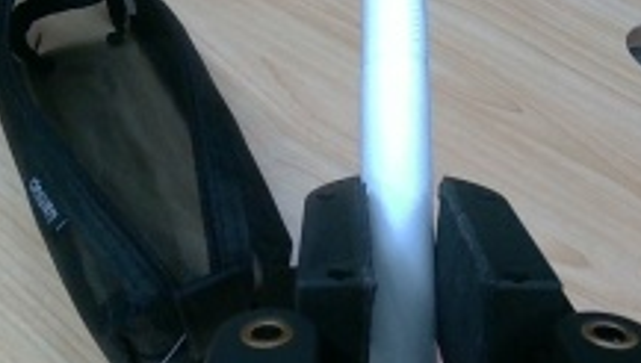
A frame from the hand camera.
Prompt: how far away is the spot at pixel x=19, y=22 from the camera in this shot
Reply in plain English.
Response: 12 inches from the camera.

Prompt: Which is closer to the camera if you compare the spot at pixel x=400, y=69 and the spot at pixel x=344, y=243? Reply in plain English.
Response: the spot at pixel x=344, y=243

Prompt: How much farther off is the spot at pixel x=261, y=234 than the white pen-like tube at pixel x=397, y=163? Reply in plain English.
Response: It's 4 inches deeper.

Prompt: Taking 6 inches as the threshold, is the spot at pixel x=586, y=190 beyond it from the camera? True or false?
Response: True

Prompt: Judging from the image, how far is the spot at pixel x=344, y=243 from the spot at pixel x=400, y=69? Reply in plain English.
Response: Around 2 inches, point to point.

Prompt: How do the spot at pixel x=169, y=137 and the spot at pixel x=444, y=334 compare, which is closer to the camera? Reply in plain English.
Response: That's the spot at pixel x=444, y=334.

